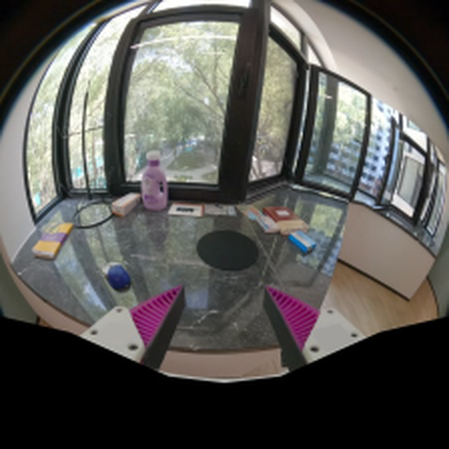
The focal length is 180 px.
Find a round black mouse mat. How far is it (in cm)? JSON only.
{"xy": [225, 249], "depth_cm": 61.4}
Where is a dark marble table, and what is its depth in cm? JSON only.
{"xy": [191, 281], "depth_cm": 47.3}
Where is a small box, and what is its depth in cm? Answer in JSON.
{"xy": [125, 203], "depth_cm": 71.8}
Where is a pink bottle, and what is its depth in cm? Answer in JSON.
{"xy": [155, 181], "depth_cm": 72.2}
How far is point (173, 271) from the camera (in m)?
0.496
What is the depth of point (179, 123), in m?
0.737
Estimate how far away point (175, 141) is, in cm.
78.5
